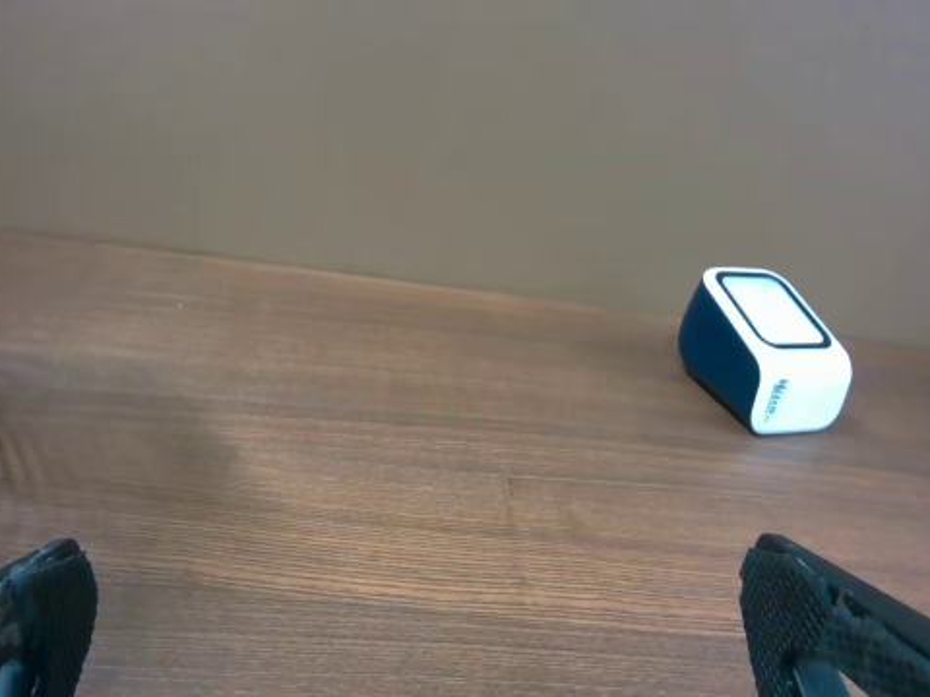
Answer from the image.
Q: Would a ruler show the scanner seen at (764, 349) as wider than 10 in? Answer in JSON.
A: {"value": false}
